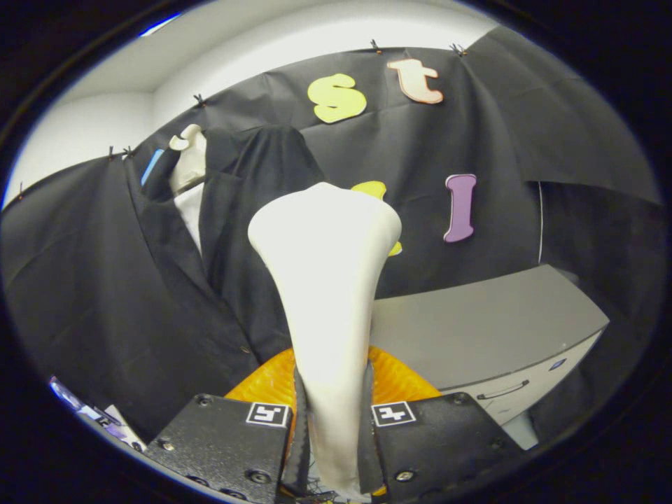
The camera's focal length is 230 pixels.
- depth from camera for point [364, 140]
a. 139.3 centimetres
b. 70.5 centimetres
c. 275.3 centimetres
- b
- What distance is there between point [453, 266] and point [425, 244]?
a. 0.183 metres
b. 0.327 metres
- a
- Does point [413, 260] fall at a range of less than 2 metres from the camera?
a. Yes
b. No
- a
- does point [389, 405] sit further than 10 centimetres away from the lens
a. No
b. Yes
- a
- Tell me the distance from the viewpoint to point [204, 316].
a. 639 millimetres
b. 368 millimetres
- b
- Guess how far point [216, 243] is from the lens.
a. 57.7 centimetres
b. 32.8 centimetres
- b
